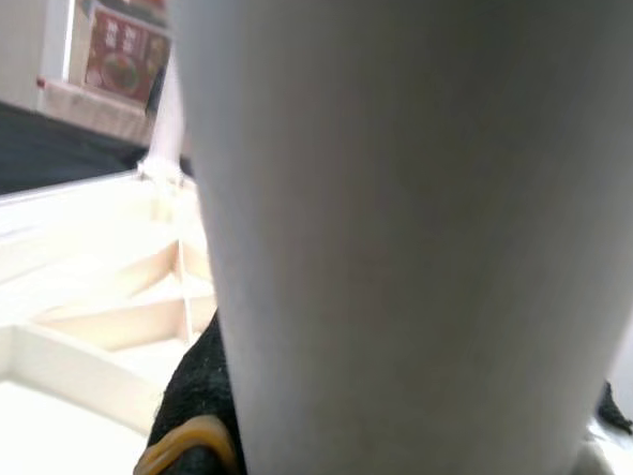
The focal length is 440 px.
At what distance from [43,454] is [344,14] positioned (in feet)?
0.748

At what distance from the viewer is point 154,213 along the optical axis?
465 mm

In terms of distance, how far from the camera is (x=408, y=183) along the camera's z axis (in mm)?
42

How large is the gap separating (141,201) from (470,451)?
0.460 meters

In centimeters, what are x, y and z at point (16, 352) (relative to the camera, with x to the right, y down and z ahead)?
(-15.0, 5.7, 21.8)

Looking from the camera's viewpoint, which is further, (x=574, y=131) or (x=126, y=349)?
(x=126, y=349)

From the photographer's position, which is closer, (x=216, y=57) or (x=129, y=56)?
(x=216, y=57)

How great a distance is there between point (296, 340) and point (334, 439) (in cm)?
1.6

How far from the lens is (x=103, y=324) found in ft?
0.821

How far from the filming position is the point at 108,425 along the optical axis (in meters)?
0.208

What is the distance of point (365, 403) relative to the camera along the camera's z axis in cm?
5.3

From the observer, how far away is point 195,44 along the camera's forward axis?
0.048 meters

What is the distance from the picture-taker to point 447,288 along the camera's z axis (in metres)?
0.046

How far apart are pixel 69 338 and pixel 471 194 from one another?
0.778 ft

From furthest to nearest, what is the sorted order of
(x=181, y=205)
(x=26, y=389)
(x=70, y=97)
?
(x=70, y=97) → (x=181, y=205) → (x=26, y=389)

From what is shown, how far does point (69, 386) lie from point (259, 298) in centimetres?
20.6

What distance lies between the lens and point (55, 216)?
35.2cm

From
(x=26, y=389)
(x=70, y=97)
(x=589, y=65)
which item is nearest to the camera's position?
(x=589, y=65)

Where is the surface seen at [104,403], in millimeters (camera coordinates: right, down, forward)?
(-102, 80, 210)

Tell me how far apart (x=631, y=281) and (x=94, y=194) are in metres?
0.437

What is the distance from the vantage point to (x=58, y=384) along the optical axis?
8.39 inches

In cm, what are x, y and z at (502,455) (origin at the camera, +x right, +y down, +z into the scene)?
(2.5, 2.9, 5.7)

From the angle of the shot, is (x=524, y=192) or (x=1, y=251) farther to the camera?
(x=1, y=251)
